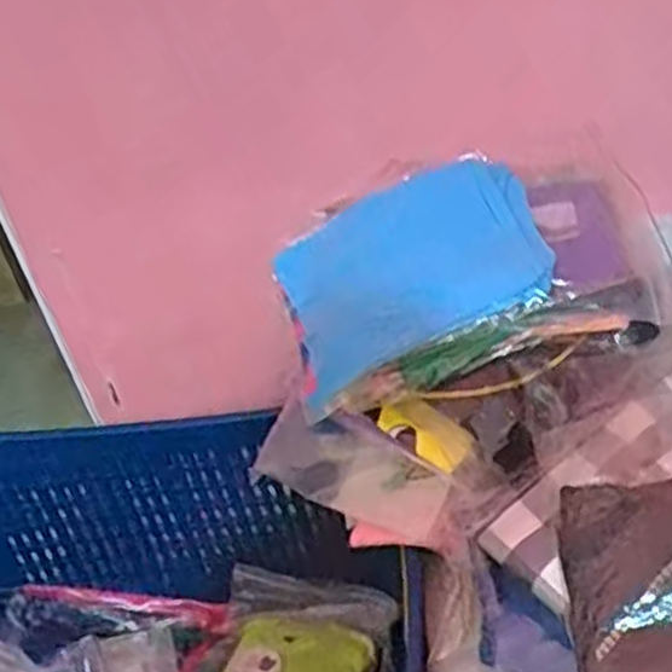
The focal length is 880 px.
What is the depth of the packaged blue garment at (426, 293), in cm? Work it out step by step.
Edge pixels: (297, 328), (529, 203)
Real size: about 21.6 cm
Apparent size = sqrt((529 - 297)^2 + (328 - 203)^2) = 264 px
Distance from the camera = focal length * real size / apparent size = 880 * 21.6 / 264 = 72.0 cm
